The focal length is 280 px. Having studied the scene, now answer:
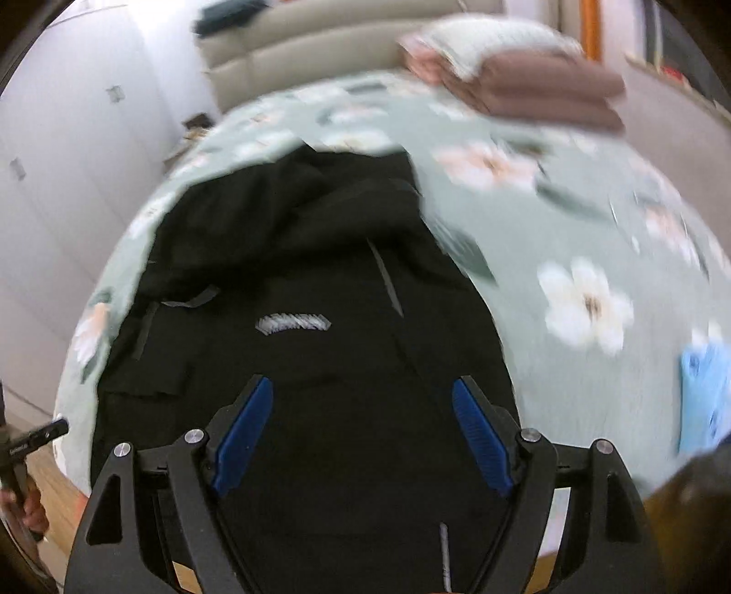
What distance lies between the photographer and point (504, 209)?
0.40 m

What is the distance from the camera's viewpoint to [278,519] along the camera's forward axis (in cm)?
18.6

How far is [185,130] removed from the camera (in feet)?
5.19

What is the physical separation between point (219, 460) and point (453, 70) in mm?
1058

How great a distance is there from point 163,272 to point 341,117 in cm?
73.5

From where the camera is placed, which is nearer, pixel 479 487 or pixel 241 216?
pixel 479 487

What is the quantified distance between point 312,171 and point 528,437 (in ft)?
1.37

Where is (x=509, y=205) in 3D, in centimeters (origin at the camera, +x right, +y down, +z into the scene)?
(23.7, -16.2, 40.1)

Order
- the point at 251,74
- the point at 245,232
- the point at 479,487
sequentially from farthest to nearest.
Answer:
the point at 251,74 > the point at 245,232 > the point at 479,487

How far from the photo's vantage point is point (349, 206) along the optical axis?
354mm

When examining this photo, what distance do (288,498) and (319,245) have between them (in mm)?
281

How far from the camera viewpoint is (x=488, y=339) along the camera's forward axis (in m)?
0.25

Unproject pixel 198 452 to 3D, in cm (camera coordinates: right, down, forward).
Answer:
(-4.8, 4.3, 6.2)

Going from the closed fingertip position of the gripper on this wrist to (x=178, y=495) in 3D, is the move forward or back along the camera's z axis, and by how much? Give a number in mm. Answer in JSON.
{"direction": "back", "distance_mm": 85}

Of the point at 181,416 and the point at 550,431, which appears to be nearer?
the point at 550,431

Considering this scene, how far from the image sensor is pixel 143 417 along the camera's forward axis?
0.865 ft

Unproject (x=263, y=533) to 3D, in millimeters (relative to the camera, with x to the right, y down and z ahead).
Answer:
(-92, 207, 177)

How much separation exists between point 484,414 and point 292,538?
21.8 centimetres

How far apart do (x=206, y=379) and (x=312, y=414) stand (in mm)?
145

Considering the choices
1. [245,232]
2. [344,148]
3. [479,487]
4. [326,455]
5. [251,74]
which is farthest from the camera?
[251,74]

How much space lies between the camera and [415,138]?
23.18 inches

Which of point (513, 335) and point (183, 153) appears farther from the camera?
point (183, 153)

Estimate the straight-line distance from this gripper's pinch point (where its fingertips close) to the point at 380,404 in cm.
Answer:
12.4

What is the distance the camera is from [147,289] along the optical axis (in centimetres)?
35.4

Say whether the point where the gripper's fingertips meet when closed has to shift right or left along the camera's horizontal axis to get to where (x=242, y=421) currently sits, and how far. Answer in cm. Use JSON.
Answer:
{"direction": "left", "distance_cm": 4.2}

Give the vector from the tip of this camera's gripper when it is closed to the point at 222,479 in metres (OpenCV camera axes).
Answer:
(-0.040, 0.012, -0.070)

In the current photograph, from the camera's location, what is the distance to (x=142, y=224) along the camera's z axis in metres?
0.63
